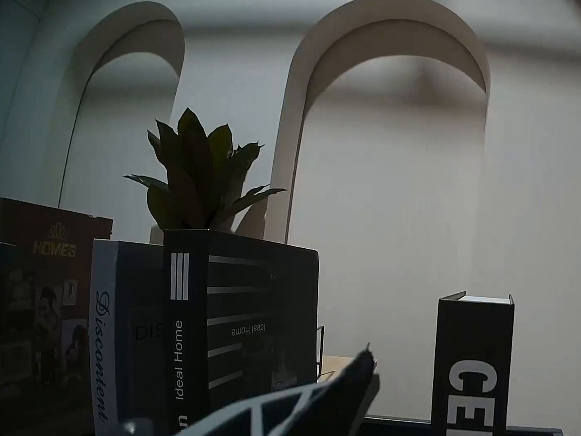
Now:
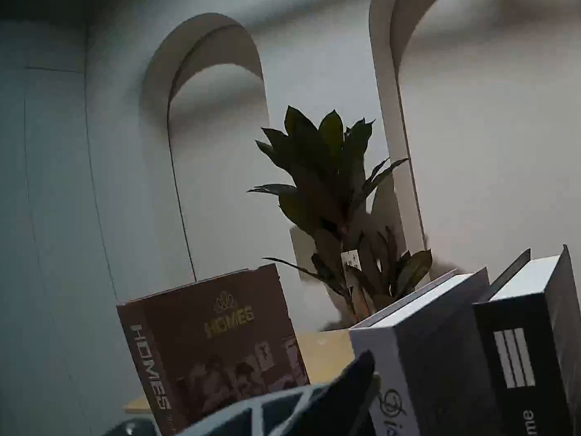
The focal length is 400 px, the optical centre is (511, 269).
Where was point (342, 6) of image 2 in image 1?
[274, 38]
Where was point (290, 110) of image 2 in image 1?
[188, 112]
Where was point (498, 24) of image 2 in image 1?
[409, 101]
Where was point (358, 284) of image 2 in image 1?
hidden
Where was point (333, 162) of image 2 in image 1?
[212, 172]
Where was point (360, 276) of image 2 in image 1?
hidden
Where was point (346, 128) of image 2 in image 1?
[237, 146]
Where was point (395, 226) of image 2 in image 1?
hidden
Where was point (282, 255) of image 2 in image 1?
hidden
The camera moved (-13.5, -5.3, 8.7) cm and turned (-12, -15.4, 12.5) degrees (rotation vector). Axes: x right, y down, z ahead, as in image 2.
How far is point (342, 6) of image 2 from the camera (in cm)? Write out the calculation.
In image 1: (274, 38)
Lens distortion: too large to triangulate
Estimated depth: about 138.4 cm
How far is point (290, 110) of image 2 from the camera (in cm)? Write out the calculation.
In image 1: (188, 112)
Lens distortion: too large to triangulate
Estimated depth: about 115.6 cm
